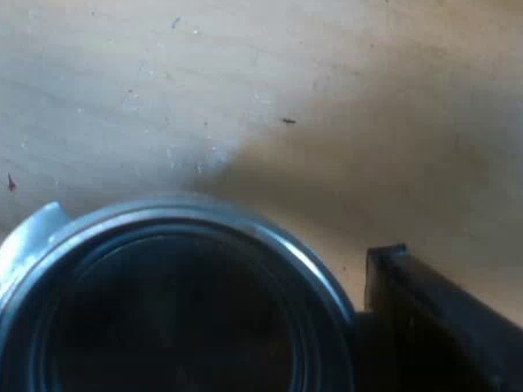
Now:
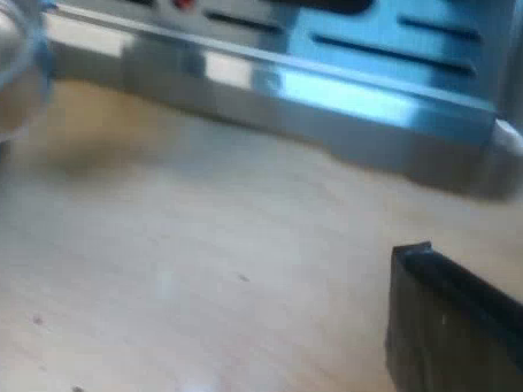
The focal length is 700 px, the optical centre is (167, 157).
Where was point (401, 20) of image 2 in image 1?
out of view
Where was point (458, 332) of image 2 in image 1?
on the gripper
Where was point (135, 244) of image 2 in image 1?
[134, 82]
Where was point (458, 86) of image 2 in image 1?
out of view
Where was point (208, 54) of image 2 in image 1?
out of view
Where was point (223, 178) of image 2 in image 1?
out of view
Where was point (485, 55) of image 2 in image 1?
out of view
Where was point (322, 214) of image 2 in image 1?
[409, 24]
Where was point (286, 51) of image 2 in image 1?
out of view
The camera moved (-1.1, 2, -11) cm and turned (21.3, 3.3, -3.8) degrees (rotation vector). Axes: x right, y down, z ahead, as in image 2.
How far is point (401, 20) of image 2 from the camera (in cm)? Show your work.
Same point in image 1: out of view, so can't triangulate
Estimated depth ≈ 30.4 cm
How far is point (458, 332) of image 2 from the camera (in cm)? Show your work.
Same point in image 1: it moves with the camera, so can't triangulate
Estimated depth ≈ 8.4 cm
